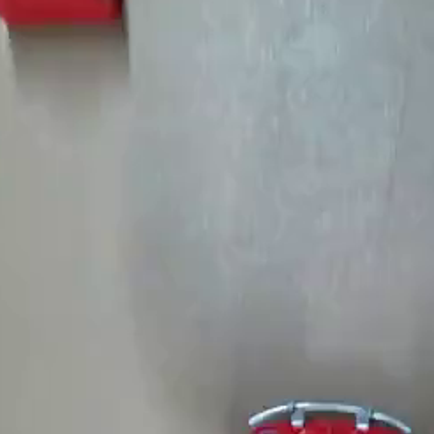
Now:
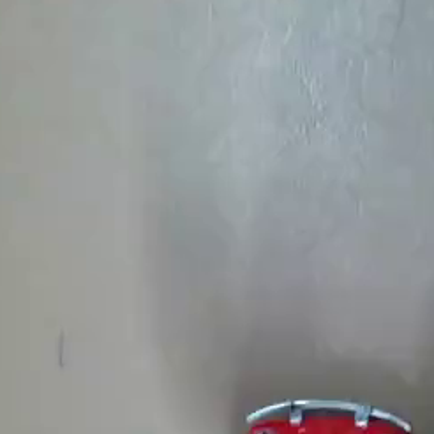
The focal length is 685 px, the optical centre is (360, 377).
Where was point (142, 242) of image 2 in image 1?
[141, 422]
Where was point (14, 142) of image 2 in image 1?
[18, 329]
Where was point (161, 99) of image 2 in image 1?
[159, 291]
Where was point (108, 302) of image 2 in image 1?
out of view
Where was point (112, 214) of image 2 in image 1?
[112, 396]
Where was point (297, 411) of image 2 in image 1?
moved
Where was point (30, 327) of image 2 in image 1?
out of view
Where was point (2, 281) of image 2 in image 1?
out of view
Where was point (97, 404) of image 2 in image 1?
out of view
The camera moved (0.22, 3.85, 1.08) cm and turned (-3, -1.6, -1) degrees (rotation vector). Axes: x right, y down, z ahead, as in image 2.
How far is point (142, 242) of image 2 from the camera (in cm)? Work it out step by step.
Same point in image 1: (141, 422)
Lens distortion: small
Without the rotation = (141, 422) rotated by (3, 1.6, 1) degrees = (162, 382)
Shift in y = 382 - 242 = 140 px
Pixels from centre = 382 - 377 = 5 px
Depth = (focal length · move down - pixels from centre · move ahead) / shift = (685 · 3.85 - 5 · 1.08) / 140 = (2637.25 - 5.4) / 140 = 2631.85 / 140 = 18.8 cm
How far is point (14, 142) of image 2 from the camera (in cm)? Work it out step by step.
Same point in image 1: (18, 329)
Lens distortion: small
Without the rotation = (18, 329) rotated by (3, 1.6, 1) degrees = (41, 288)
Shift in y = 288 - 142 = 146 px
Pixels from centre = 288 - 377 = -89 px
Depth = (focal length · move down - pixels from centre · move ahead) / shift = (685 · 3.85 - (-89) · 1.08) / 146 = (2637.25 - (-96.12)) / 146 = 2733.37 / 146 = 18.7 cm
